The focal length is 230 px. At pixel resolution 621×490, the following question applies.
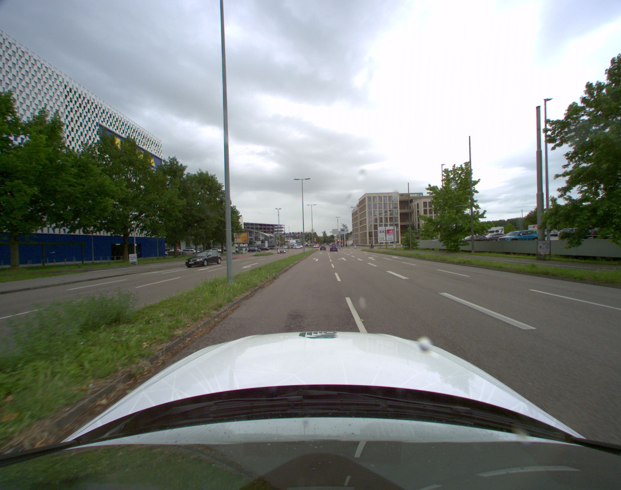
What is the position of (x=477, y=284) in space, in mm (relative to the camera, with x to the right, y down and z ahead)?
(5866, 1457, 8385)

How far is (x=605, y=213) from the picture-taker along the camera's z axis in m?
11.9

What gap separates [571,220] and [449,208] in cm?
1372

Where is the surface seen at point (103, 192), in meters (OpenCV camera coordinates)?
(-19.23, -4.58, 21.13)

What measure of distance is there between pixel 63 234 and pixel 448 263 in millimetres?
50579

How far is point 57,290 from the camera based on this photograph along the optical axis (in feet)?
34.7

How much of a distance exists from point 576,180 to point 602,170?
1091mm

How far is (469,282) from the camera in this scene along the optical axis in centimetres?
890

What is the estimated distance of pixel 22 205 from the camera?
17.3 meters

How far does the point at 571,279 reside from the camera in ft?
28.8

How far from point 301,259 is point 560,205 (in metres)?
19.3

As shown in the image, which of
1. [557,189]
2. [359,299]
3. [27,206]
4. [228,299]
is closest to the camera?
[228,299]

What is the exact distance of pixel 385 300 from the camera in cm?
626

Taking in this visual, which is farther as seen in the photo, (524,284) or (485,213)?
(485,213)

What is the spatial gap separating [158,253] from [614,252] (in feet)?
234

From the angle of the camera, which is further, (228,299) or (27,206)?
(27,206)

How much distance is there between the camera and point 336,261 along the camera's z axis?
2083 centimetres

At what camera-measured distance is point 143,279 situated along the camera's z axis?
13.2 m

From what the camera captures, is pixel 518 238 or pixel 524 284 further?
pixel 518 238

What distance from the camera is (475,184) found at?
2521 centimetres

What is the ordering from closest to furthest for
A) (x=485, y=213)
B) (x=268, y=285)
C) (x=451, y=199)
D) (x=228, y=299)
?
1. (x=228, y=299)
2. (x=268, y=285)
3. (x=485, y=213)
4. (x=451, y=199)

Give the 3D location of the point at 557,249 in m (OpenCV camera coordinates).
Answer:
(21.27, 0.55, 20.33)

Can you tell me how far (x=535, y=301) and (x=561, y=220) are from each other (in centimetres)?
1120
